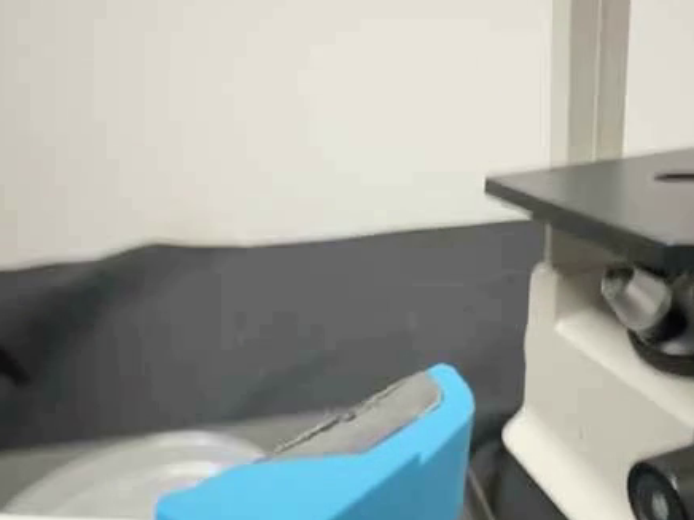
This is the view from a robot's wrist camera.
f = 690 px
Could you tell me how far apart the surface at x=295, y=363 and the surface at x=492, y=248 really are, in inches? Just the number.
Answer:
14.4
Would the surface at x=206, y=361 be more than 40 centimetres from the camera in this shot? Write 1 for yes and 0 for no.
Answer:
1
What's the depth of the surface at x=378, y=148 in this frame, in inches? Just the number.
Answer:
38.6
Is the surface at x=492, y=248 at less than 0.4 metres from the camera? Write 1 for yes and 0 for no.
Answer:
0
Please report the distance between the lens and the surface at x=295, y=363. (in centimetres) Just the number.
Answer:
59.7
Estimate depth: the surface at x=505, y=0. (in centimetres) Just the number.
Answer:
92.7
